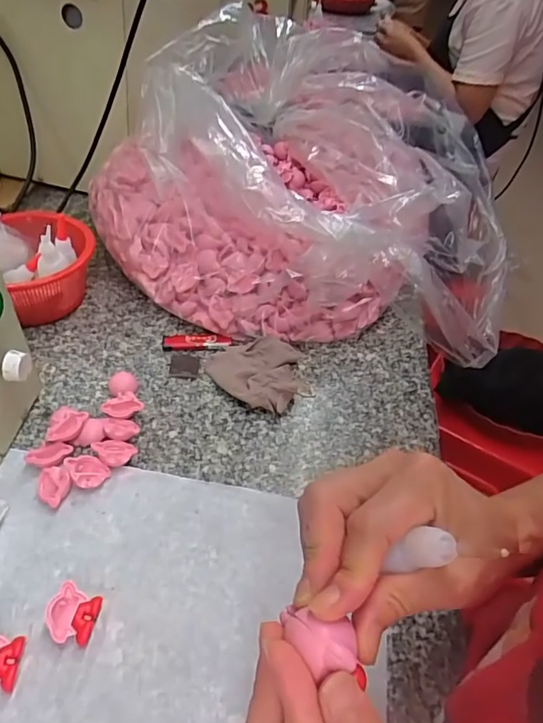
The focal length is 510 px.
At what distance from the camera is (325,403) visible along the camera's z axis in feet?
1.70

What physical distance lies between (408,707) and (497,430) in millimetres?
563

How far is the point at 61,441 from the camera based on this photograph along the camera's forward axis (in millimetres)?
437

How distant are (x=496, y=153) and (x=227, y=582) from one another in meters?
1.32

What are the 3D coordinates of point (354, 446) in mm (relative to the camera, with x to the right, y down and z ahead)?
(79, 81, 482)

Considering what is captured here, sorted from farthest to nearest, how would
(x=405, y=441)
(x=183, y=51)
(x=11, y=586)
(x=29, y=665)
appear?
(x=183, y=51) → (x=405, y=441) → (x=11, y=586) → (x=29, y=665)

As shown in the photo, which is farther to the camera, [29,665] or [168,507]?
[168,507]

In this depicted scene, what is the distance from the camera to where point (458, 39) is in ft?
3.93

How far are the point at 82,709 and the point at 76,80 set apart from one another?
2.400ft

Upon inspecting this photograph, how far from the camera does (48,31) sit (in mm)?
637

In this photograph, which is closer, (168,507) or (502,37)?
(168,507)

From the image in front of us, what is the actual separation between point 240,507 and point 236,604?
0.08 metres

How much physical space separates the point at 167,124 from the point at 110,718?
53.5cm

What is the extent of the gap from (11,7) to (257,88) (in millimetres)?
390

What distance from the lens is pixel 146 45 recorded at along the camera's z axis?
39.44 inches

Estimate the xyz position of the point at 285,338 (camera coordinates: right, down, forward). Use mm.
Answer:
(16, -25, 563)

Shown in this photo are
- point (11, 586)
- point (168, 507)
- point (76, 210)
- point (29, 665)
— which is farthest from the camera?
point (76, 210)

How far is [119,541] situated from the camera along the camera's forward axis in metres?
0.39

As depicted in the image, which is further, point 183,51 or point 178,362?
point 183,51

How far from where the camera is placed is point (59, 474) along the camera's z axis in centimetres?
41.5

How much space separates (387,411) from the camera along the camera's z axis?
0.52 m

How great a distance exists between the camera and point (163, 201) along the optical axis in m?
0.59

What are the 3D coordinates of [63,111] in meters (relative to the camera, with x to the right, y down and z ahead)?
(-0.298, -0.358, 0.731)
